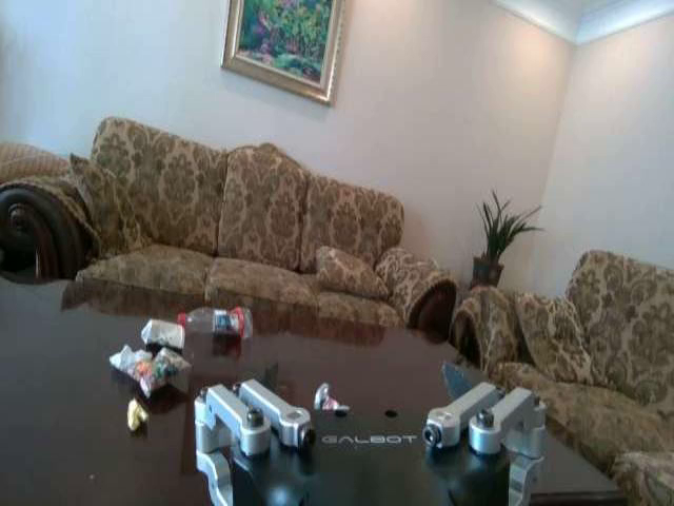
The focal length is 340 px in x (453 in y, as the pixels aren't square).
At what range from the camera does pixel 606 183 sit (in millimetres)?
2894

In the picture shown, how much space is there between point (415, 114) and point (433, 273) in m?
1.314

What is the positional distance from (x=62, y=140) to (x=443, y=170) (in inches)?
114.07

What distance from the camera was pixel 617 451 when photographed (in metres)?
1.295

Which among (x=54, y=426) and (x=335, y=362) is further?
(x=335, y=362)

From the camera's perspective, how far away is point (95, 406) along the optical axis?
0.692 metres

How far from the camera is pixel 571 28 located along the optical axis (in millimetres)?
3266

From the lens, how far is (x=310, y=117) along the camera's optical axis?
8.931 feet

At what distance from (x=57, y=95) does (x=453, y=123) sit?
2.974 metres

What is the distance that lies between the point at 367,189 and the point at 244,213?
930 millimetres

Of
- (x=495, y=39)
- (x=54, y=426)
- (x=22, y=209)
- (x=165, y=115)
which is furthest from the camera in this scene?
(x=495, y=39)

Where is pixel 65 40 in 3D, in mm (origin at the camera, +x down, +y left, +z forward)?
(-1052, 1771, 2188)

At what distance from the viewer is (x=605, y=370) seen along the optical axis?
184.1cm

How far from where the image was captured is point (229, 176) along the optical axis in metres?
2.325

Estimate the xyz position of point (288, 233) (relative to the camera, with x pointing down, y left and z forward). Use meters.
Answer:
(-0.135, 0.374, 2.419)

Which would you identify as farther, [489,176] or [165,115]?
[489,176]

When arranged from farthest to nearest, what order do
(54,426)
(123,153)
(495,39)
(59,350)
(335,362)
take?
(495,39)
(123,153)
(335,362)
(59,350)
(54,426)

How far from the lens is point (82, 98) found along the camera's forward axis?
7.396ft

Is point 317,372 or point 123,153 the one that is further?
point 123,153

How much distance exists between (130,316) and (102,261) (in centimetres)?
74.1

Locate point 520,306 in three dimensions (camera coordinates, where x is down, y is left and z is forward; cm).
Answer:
(19.4, -98.3, 186.8)

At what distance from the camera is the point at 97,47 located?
7.361ft

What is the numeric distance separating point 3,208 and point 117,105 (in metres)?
1.072
